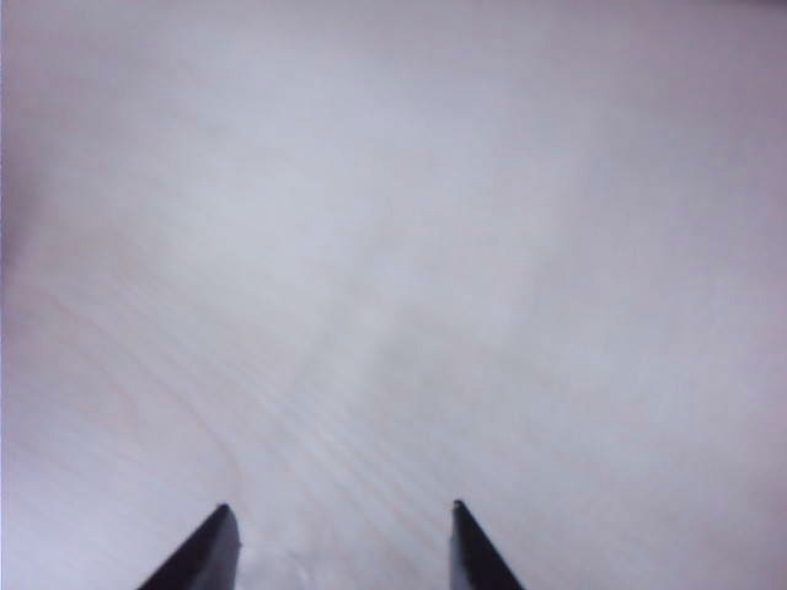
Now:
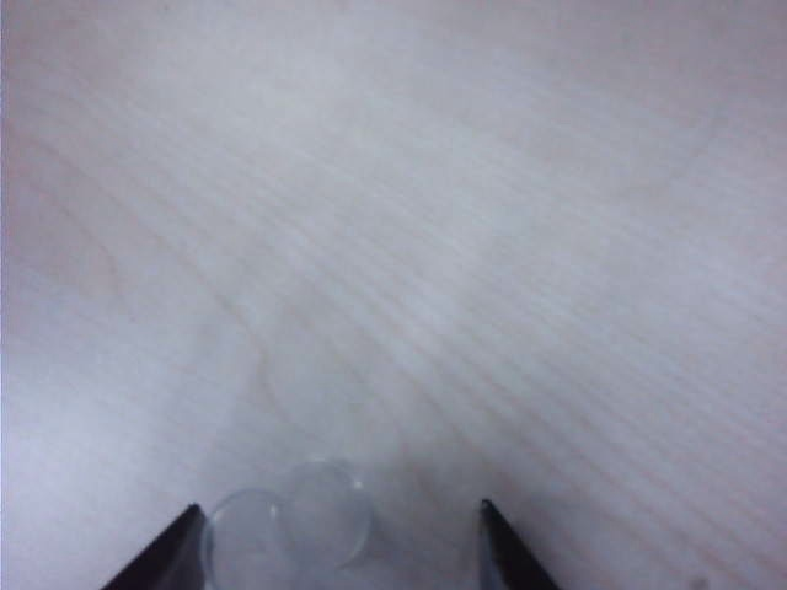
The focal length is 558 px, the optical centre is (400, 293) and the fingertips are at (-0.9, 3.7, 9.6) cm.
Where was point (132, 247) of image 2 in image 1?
[149, 394]
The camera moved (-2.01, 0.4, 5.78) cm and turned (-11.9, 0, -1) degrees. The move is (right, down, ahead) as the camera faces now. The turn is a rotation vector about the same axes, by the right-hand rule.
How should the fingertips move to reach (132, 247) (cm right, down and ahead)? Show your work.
Same point in image 1: (149, 394)
Lens distortion: small, but the point shifts too little to triangulate reliably
Estimated depth ≈ 14.2 cm
Right of the camera = (x − centre x) × depth ÷ focal length = (132 − 400) × 14.2 ÷ 558 = -6.8 cm
Down from the camera = (y − centre y) × depth ÷ focal length = (247 − 293) × 14.2 ÷ 558 = -1.2 cm
From the fingertips = (right, down, depth) − fingertips = (-6.8, -1.2, 14.2) − (-0.9, 3.7, 9.6) = (-5.9, -4.9, 4.6) cm
Would closing now pinch that exact spot? no
